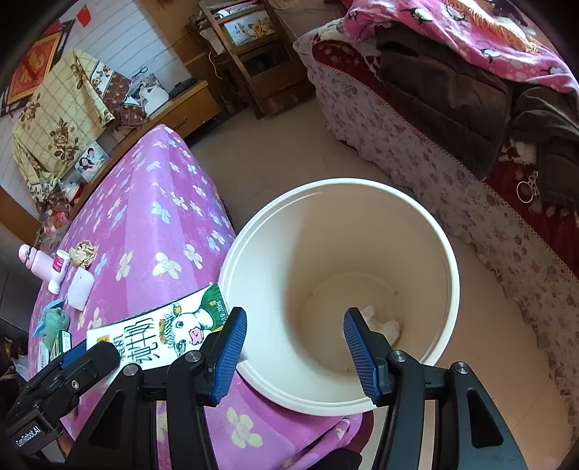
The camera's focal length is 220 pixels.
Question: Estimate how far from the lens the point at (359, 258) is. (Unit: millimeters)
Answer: 392mm

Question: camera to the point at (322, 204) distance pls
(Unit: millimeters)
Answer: 291mm

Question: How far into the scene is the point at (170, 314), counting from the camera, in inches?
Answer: 6.3in

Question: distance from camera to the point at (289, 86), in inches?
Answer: 40.5in

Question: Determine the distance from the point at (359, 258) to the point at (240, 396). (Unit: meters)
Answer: 0.308m

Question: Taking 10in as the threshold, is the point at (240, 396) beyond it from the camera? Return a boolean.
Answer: false

